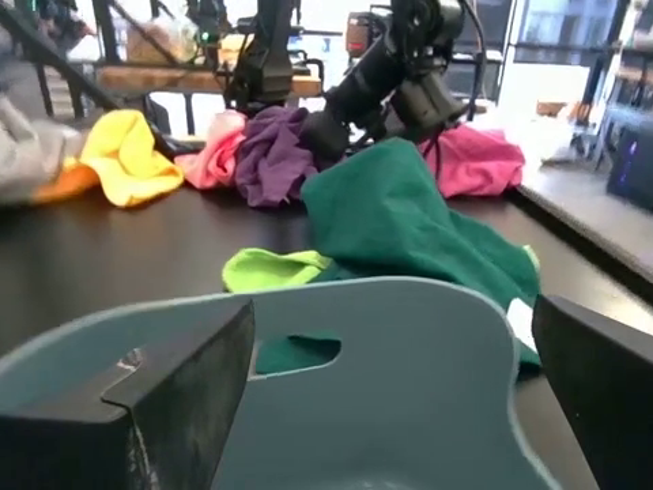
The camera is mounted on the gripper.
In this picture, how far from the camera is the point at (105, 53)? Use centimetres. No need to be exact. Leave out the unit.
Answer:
172
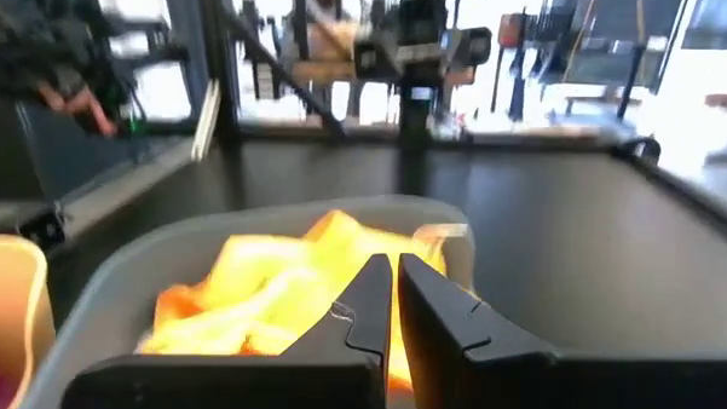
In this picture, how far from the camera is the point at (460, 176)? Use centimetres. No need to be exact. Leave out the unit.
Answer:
62
